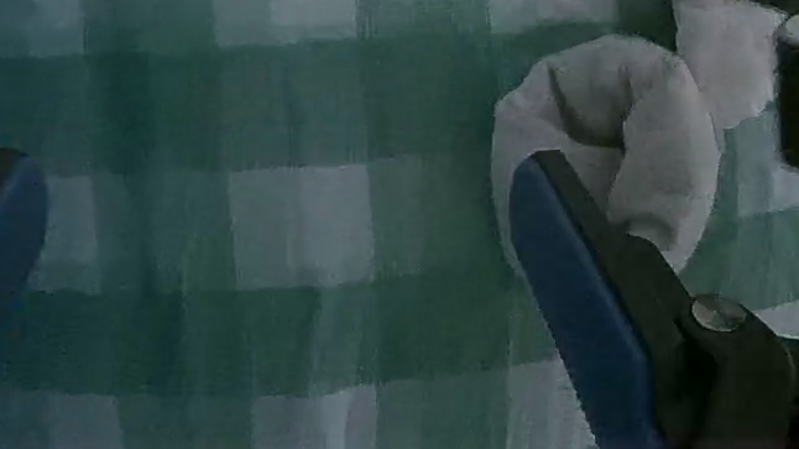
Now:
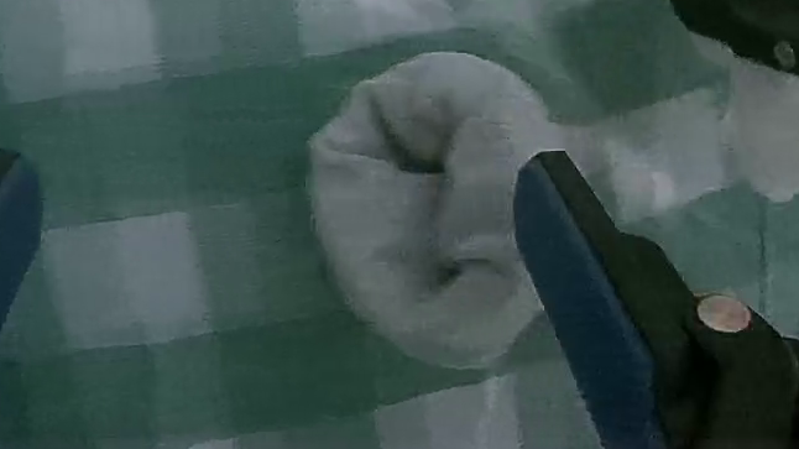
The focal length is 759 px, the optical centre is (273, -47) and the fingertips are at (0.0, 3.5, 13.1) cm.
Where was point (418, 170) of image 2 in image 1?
[591, 143]
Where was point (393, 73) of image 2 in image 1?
[574, 51]
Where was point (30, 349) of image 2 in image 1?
[200, 285]
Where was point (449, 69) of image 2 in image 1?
[627, 52]
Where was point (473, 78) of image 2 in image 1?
[649, 62]
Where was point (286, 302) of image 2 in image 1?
[449, 256]
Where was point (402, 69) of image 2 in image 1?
[582, 49]
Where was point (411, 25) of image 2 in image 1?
[582, 14]
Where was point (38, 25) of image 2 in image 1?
out of view
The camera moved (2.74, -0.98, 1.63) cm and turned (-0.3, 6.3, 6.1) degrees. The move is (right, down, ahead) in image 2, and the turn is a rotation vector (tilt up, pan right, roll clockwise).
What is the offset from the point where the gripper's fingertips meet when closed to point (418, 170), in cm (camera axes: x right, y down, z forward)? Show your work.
Same point in image 1: (591, 143)
Lens distortion: too large to triangulate
Estimated depth ≈ 14.6 cm
Right of the camera ≈ 2.9 cm
Down from the camera ≈ 4.4 cm
Offset = (right, down, depth) - fingertips = (2.9, 4.4, 14.6) - (0.0, 3.5, 13.1) = (2.9, 0.9, 1.5) cm
Between the fingers? maybe
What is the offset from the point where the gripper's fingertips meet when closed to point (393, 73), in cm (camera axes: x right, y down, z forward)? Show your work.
Same point in image 1: (574, 51)
Lens distortion: too large to triangulate
Estimated depth ≈ 15.7 cm
Right of the camera = (x - centre x) × depth / focal length = (393 - 273) × 15.7 / 759 = 2.5 cm
Down from the camera = (y - centre y) × depth / focal length = (73 - (-47)) × 15.7 / 759 = 2.5 cm
Offset = (right, down, depth) - fingertips = (2.5, 2.5, 15.7) - (0.0, 3.5, 13.1) = (2.5, -1.0, 2.6) cm
Between the fingers? no
